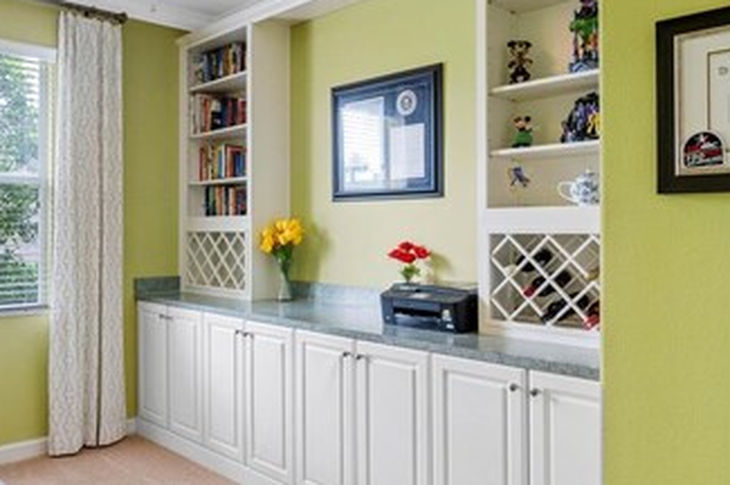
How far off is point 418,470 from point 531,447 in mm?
527

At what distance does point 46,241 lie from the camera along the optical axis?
150 inches

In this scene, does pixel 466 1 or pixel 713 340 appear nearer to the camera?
pixel 713 340

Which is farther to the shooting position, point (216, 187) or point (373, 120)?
point (216, 187)

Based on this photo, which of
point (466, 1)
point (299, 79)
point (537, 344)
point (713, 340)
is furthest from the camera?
point (299, 79)

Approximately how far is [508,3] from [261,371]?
2065 mm

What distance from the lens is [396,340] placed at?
271 centimetres

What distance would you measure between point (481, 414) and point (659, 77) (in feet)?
5.31

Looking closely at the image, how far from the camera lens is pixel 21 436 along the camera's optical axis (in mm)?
3697

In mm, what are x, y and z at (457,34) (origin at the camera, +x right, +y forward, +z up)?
(431, 3276, 1011)

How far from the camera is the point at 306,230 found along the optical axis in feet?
13.3

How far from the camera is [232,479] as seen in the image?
3.52 meters

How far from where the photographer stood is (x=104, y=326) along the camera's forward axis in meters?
3.92

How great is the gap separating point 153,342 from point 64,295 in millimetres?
635

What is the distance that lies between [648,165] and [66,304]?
344 cm

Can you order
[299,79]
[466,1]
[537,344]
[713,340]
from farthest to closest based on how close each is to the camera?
[299,79] → [466,1] → [537,344] → [713,340]

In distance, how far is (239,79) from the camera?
13.3ft

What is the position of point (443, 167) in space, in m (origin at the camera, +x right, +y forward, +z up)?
(0.37, 3.37, 0.38)

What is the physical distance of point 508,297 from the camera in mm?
2872

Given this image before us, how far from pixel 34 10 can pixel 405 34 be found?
7.04ft

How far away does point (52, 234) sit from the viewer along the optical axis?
12.2 ft

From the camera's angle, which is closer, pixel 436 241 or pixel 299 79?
pixel 436 241

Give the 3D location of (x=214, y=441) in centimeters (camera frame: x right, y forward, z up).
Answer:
(-84, 364, -109)
